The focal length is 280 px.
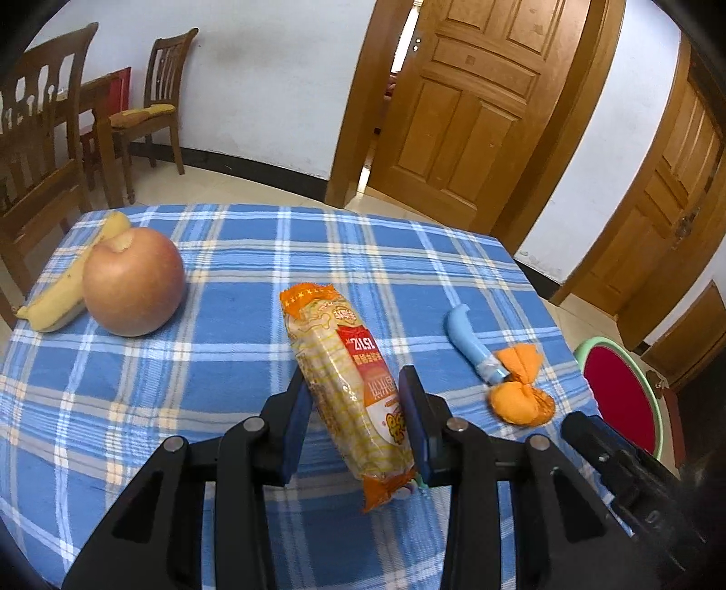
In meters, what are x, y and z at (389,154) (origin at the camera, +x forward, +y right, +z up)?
(1.404, 0.164, 0.817)

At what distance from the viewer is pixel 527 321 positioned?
0.253 meters

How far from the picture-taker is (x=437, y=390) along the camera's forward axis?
17.7 centimetres

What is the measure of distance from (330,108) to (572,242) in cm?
129.1

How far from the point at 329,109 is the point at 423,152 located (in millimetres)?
565

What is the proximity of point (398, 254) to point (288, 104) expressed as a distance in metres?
1.214

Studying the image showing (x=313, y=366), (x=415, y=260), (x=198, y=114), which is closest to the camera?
(x=313, y=366)

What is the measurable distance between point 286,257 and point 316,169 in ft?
3.923

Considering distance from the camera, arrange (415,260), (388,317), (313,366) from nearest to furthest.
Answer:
(313,366) < (388,317) < (415,260)

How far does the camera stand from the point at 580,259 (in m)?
1.080

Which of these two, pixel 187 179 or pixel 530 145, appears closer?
pixel 530 145

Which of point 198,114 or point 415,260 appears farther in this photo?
point 198,114

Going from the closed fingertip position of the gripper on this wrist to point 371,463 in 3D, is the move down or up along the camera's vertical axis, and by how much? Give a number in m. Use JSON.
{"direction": "down", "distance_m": 0.022}

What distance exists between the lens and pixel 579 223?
0.971m

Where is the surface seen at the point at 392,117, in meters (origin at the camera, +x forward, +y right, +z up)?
(1.265, 0.177, 0.982)

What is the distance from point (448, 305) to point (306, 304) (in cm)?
16.0

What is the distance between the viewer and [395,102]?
120.1 cm

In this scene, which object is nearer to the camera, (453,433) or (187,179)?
(453,433)

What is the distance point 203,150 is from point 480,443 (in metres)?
1.814

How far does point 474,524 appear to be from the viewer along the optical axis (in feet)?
0.134

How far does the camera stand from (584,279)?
1359mm

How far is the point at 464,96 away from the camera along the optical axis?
1023 millimetres

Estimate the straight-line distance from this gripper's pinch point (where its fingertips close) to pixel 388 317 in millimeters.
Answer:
85

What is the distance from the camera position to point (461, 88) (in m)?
1.003

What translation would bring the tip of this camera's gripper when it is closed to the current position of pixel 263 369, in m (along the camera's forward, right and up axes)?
(0.027, -0.058, -0.007)

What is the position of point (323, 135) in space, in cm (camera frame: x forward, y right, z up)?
(111.2, -16.7, 75.7)

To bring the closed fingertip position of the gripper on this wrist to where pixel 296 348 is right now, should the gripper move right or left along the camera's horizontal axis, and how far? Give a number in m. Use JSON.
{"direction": "left", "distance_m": 0.025}
